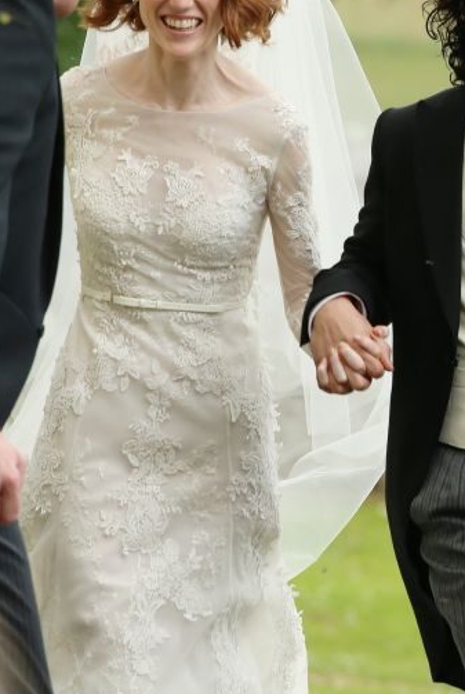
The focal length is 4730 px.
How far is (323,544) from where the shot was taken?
1389 cm

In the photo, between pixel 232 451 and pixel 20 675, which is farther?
pixel 232 451

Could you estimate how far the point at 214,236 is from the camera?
1222cm

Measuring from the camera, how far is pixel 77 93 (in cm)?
1270

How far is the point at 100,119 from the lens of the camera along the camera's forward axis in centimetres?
1255

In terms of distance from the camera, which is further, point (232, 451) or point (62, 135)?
point (232, 451)

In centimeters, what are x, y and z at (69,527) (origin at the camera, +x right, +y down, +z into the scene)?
(-42, 46, 1209)

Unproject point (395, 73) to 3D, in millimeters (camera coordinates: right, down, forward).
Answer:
(1530, -2567, 44424)

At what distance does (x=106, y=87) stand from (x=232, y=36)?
49cm

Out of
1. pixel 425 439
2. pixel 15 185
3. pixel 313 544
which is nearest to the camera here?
pixel 15 185

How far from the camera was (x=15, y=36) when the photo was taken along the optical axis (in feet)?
30.1

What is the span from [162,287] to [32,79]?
3.05 m

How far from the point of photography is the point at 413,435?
11146mm

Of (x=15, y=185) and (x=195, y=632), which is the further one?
(x=195, y=632)

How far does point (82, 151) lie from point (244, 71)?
23.5 inches

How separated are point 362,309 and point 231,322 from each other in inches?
46.1

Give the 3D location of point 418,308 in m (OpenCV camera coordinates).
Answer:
(0.44, -0.09, 11.16)

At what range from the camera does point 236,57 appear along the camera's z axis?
13.5 meters

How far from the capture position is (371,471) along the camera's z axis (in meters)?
13.9

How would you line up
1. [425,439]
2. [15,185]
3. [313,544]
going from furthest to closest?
[313,544] → [425,439] → [15,185]

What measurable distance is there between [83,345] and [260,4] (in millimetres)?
1004

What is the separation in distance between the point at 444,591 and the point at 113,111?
6.59 ft

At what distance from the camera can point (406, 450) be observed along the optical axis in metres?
11.2
